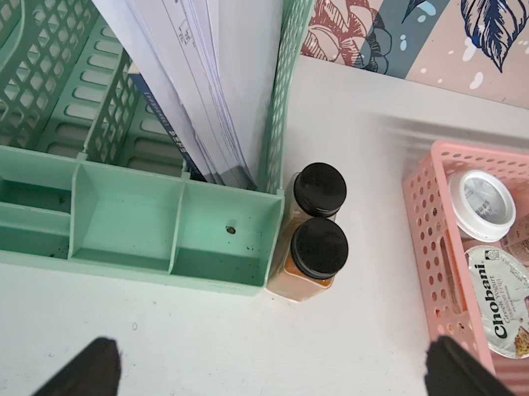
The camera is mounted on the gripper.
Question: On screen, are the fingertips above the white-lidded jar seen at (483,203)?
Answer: No.

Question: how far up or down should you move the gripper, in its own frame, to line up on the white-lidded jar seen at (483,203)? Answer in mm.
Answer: 107 millimeters down.

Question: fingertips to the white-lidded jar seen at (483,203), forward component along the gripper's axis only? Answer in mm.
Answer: Approximately 229 millimeters.

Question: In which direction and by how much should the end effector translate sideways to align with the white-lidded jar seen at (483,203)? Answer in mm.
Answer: 219 millimeters to the right.

